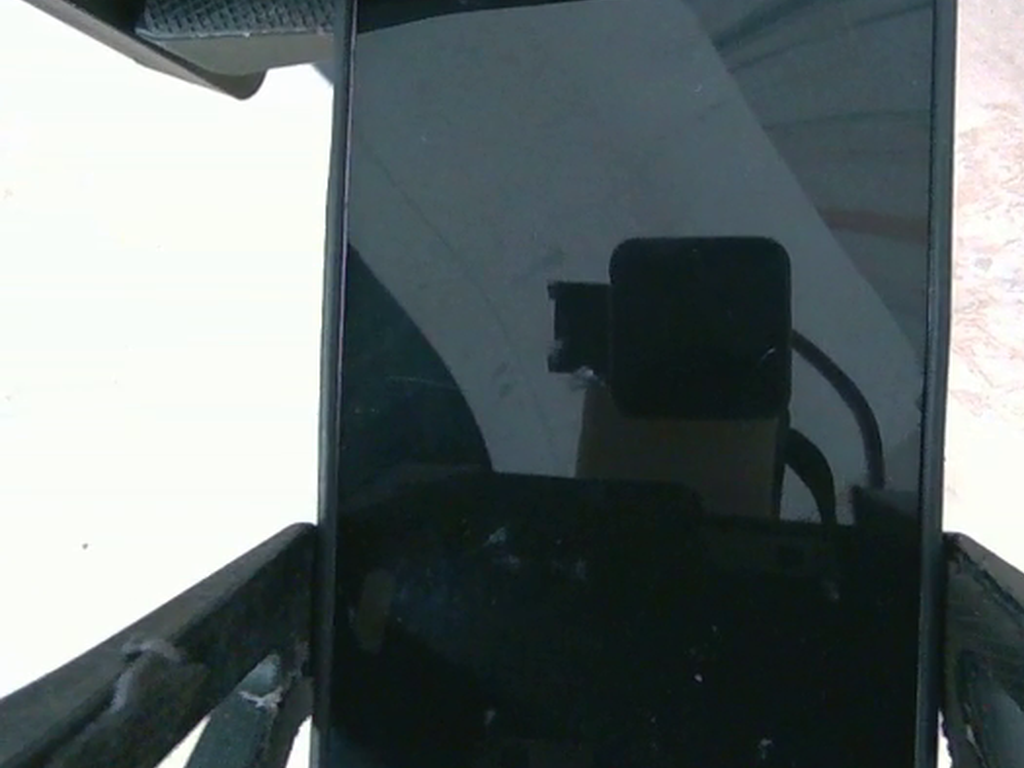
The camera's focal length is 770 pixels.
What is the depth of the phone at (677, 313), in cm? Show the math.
Real span ≈ 7.2 cm
Edge pixels: (326, 306), (946, 320)
Apparent span = √((946 − 326)² + (320 − 306)²) = 620 px
Depth = focal length × real span / apparent span = 770 × 7.2 / 620 = 8.9 cm
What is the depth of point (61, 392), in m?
0.34
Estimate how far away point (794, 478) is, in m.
0.09
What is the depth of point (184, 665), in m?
0.07
